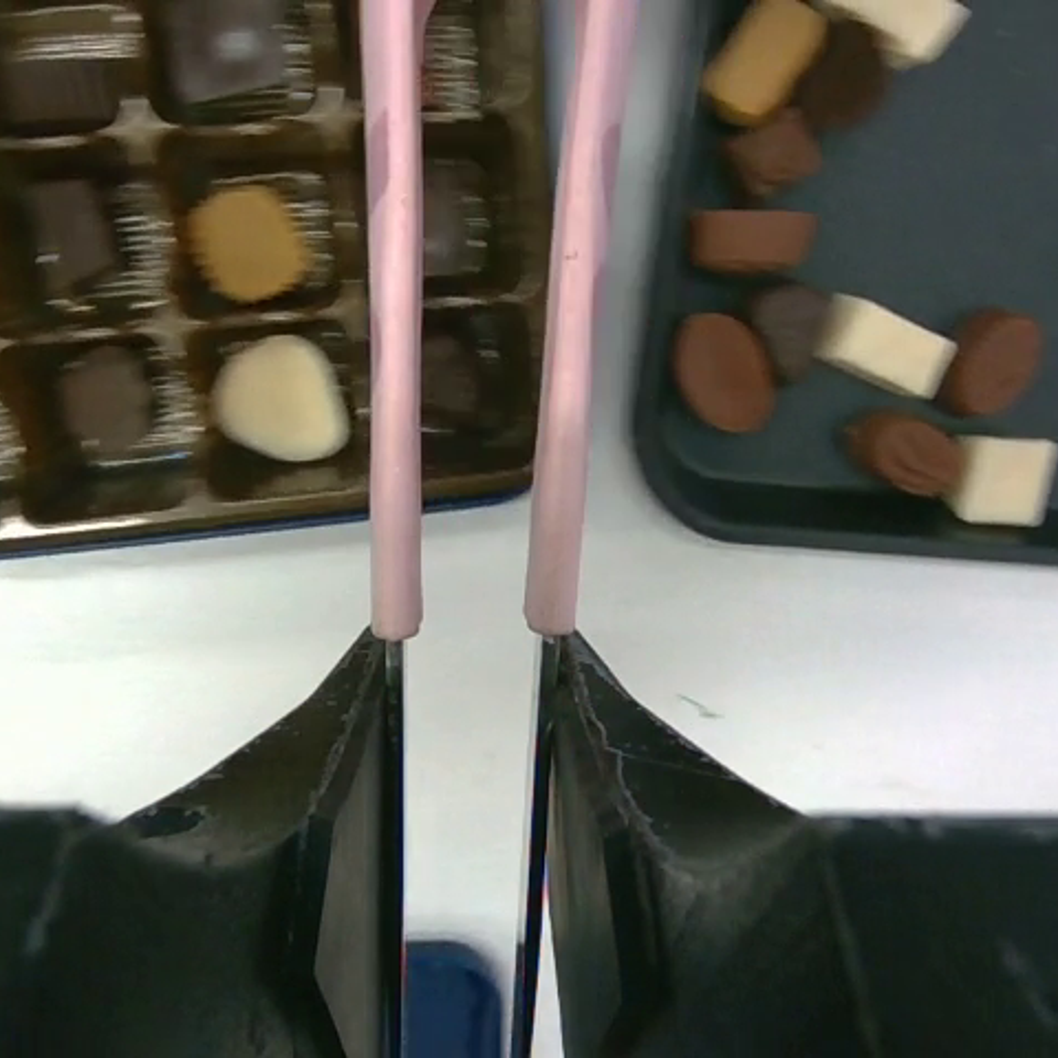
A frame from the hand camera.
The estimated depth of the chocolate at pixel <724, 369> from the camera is 27.4 centimeters.
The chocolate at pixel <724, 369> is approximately 2.9 centimeters in width.
